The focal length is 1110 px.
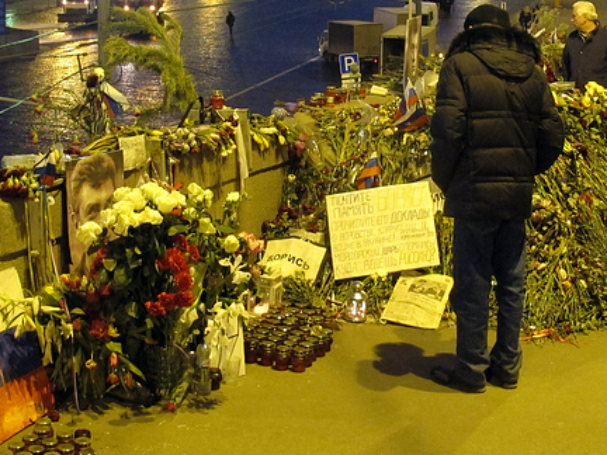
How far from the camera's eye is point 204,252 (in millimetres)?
5772

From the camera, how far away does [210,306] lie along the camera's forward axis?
575 cm

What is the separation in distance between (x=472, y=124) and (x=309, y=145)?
278 cm

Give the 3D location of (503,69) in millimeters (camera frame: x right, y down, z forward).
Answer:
(988, -780, 5411)

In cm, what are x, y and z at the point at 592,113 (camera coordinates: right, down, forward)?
(210, -83, 799)

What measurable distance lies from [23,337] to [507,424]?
2374 millimetres

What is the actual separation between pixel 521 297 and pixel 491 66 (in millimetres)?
1196

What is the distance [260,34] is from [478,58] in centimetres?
2916

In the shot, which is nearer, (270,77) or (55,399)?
(55,399)

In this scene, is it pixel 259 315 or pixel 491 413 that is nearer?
pixel 491 413

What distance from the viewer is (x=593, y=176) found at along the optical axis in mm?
7511

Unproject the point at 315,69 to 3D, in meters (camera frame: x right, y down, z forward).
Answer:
(0.30, -3.92, 27.29)

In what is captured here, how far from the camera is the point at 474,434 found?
5.25 metres

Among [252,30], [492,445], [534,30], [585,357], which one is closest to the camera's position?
[492,445]

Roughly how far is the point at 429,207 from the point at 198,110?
1.76m

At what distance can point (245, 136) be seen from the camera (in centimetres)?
756

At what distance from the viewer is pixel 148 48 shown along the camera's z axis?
7.96 m

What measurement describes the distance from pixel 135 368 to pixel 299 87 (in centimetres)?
1849

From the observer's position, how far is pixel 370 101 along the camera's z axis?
9.67 m

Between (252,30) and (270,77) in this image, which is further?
(252,30)

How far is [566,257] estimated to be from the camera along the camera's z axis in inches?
277

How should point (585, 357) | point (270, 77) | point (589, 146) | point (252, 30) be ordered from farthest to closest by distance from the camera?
point (252, 30)
point (270, 77)
point (589, 146)
point (585, 357)

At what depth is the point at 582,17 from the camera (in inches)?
384
